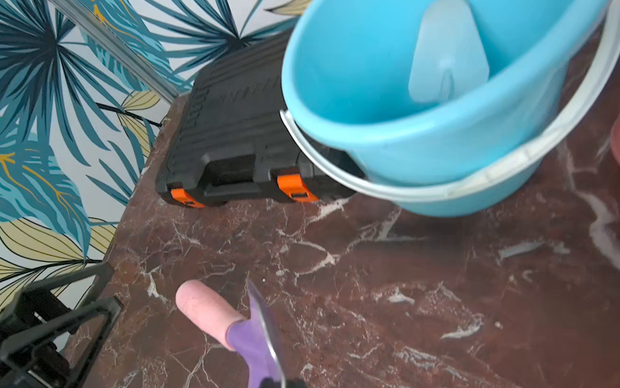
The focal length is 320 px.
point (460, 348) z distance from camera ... 291 millimeters
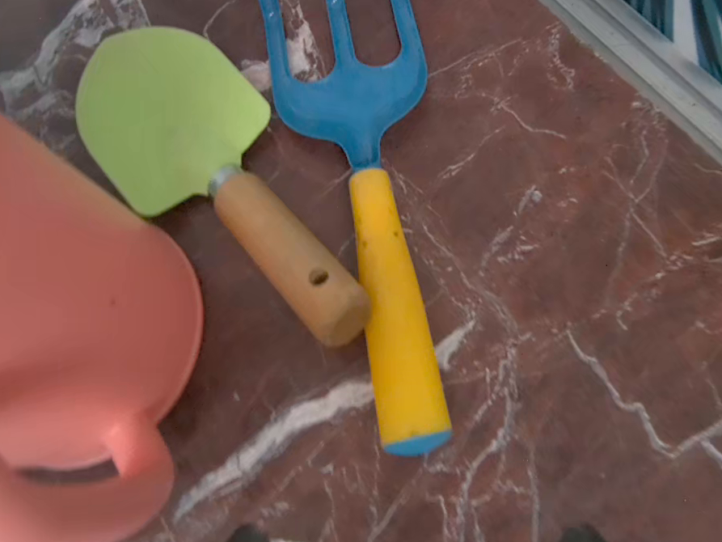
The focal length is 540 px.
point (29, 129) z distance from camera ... 276 millimeters
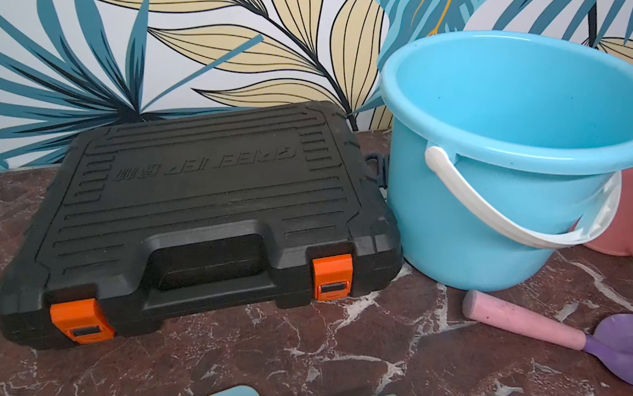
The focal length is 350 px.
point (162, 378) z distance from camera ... 311 millimeters
